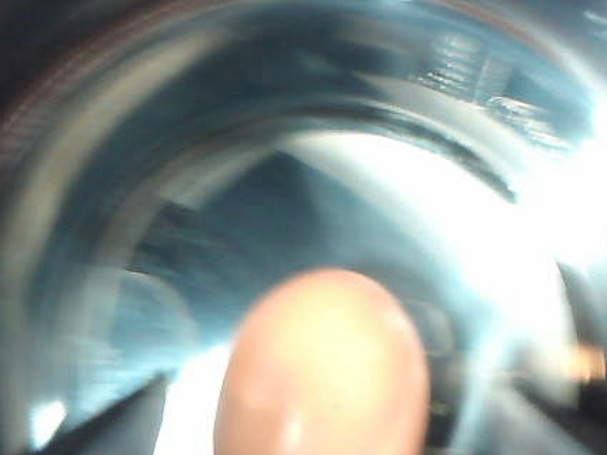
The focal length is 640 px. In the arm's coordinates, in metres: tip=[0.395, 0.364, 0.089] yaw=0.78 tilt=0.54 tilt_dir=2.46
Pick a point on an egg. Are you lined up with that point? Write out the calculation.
Egg: pixel (322, 415)
Where the gripper would land: (342, 384)
Gap right in the image ~ -0.004 m
Gap up in the image ~ -0.005 m
Image right, in the arm's axes = (cos(yaw), sin(yaw)) = (cos(0.78), sin(0.78)) = (0.711, 0.703)
Image up, in the arm's axes = (-sin(yaw), cos(yaw)) = (-0.703, 0.711)
Move = gap right * image right + gap up * image up = -0.004 * (0.711, 0.703) + (-0.005) * (-0.703, 0.711) = (0.001, -0.006) m
Target = tip + move = (0.395, 0.364) + (0.001, -0.006) = (0.396, 0.358) m
Length of the move = sqrt(0.001**2 + (-0.006)**2) = 0.006 m
Lined up (within 0.02 m)? 0.006 < 0.02, so yes
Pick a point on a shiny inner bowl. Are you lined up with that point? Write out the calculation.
Shiny inner bowl: pixel (132, 206)
Where the gripper would land: (342, 384)
Gap right in the image ~ -0.061 m
Gap up in the image ~ 0.046 m
Image right, in the arm's axes = (cos(yaw), sin(yaw)) = (cos(0.78), sin(0.78)) = (0.711, 0.703)
Image up, in the arm's axes = (-sin(yaw), cos(yaw)) = (-0.703, 0.711)
Move = gap right * image right + gap up * image up = -0.061 * (0.711, 0.703) + 0.046 * (-0.703, 0.711) = (-0.076, -0.010) m
Target = tip + move = (0.395, 0.364) + (-0.076, -0.010) = (0.319, 0.354) m
Length of the move = sqrt((-0.076)**2 + (-0.010)**2) = 0.077 m
Lined up (within 0.02 m)? 0.077 >= 0.02, so no
